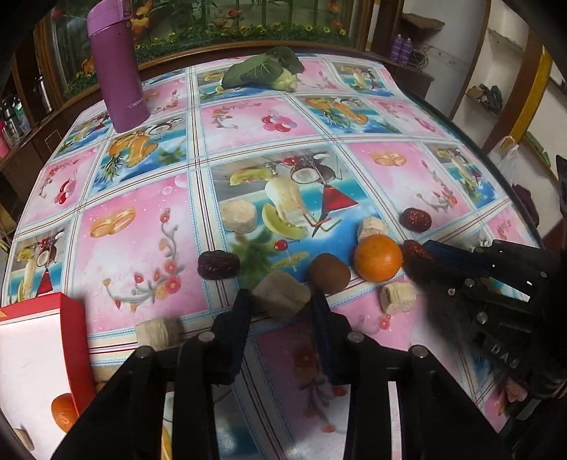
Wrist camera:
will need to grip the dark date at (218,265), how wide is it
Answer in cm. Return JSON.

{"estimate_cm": 1.8}

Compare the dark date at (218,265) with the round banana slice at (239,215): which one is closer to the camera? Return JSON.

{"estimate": "dark date"}

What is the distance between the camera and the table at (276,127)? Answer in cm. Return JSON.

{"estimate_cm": 23.0}

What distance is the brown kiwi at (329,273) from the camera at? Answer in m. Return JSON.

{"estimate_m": 0.123}

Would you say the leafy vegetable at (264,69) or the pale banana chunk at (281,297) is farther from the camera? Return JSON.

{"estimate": "leafy vegetable"}

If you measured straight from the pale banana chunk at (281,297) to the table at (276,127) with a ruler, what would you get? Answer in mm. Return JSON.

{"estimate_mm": 200}

